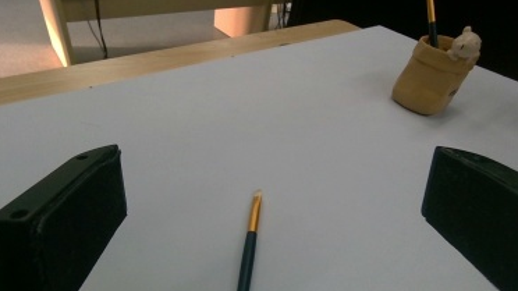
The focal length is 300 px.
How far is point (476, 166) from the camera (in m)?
0.076
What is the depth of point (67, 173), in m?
0.071
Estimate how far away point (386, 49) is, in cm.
53.7
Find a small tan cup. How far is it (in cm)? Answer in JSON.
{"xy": [432, 77], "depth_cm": 35.1}
